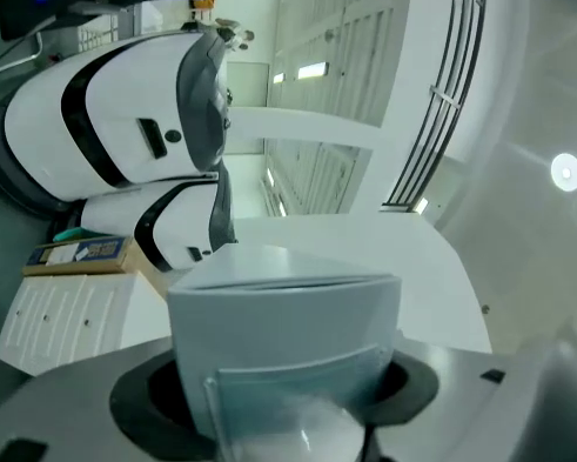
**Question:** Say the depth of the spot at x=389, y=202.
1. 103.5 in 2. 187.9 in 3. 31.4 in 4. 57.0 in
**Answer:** 1

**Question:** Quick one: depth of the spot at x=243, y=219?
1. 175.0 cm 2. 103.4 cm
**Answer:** 1

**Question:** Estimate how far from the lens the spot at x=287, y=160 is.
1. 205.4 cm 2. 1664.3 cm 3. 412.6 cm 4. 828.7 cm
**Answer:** 3

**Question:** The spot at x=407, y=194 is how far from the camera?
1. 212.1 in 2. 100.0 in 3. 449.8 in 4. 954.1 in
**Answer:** 2

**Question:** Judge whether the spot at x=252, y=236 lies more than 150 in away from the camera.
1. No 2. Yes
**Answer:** 1

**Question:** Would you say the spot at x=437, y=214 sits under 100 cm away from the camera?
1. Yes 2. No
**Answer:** 2

